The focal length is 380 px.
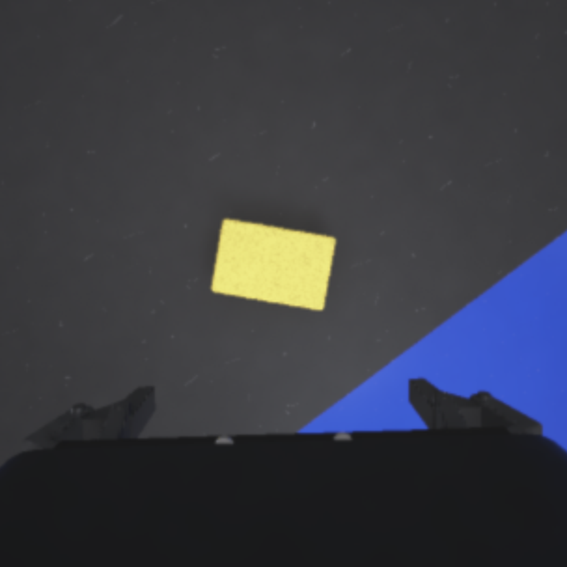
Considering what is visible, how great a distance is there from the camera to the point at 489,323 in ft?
4.46

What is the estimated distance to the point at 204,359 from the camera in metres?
0.42

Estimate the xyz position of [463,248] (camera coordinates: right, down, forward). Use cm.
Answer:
(18.7, -4.0, 39.7)

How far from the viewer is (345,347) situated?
41.5cm

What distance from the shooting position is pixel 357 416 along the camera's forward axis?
1418 mm

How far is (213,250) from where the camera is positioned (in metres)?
0.40

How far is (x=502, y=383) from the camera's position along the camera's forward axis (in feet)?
4.57

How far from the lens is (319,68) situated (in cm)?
36.8

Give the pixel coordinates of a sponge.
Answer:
[273, 263]

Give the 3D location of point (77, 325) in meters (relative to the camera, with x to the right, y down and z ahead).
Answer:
(-0.221, 0.040, 0.413)

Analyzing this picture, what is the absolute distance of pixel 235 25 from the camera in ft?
1.19
